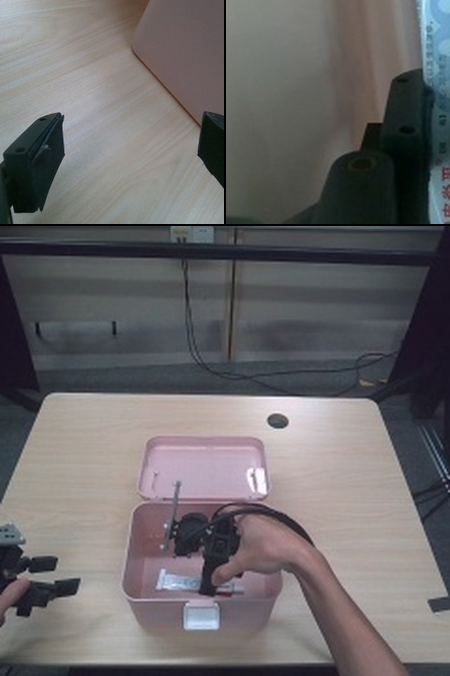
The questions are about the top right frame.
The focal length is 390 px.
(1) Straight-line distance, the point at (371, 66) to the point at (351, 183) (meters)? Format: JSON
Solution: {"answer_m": 0.121}
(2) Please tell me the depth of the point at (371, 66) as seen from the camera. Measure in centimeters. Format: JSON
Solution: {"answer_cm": 18.4}
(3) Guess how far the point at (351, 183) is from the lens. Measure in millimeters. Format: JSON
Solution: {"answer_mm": 69}
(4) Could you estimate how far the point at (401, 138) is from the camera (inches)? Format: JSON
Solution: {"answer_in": 2.9}
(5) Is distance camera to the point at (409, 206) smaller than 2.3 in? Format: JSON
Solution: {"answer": false}
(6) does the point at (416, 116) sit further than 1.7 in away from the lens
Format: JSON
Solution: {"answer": true}
